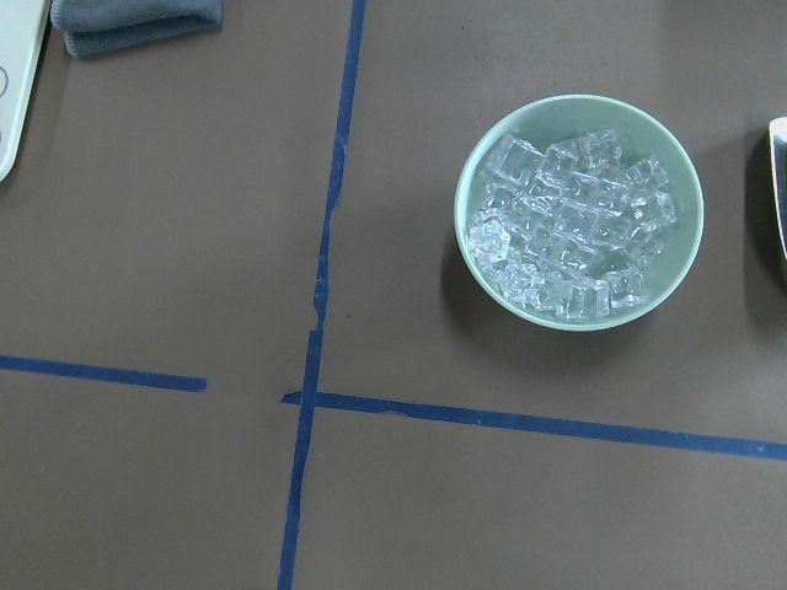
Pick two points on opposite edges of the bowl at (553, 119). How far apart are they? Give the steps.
True size ~ 13.7 cm
Edges: (454, 213), (702, 213)
Size in pixels = 702 - 454 = 248 px
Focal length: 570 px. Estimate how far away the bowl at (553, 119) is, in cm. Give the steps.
Distance = focal length * true size / size in pixels = 570 * 13.7 / 248 = 31.5 cm
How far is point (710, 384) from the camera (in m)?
0.355
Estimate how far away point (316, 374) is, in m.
0.383
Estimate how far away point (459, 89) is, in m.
0.396
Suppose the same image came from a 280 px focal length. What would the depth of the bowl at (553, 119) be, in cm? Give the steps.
Distance = focal length * true size / size in pixels = 280 * 13.7 / 248 = 15.5 cm
